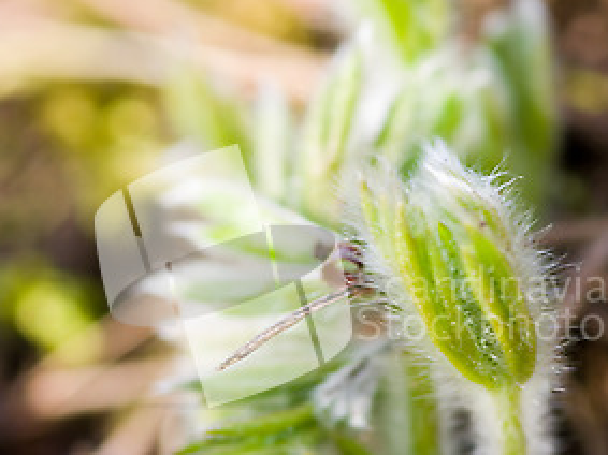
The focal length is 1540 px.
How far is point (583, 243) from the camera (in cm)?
16.0
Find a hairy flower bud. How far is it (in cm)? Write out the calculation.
Position in the image: (456, 267)
Endpoints: (411, 179), (516, 383)
Span in the image = √((516 − 411)² + (383 − 179)²) = 229 px
Real span ≈ 1.6 cm
Distance from the camera = focal length × real span ÷ span in the image = 1540 × 1.6 ÷ 229 = 10.8 cm
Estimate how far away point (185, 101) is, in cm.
15.1
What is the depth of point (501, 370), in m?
0.111
